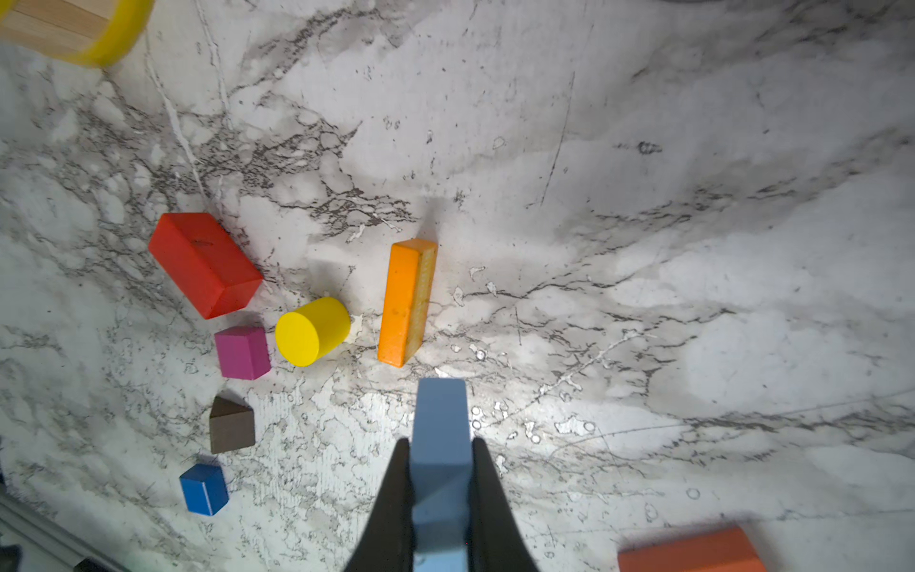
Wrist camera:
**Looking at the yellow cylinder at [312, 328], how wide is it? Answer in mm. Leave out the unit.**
28

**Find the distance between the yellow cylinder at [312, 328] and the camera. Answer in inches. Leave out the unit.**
6.7

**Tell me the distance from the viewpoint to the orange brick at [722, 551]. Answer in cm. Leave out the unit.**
14.6

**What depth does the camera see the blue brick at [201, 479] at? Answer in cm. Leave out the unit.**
25.4

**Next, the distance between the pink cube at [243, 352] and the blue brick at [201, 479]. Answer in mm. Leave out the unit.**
127

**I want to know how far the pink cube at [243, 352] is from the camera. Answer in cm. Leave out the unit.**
21.3

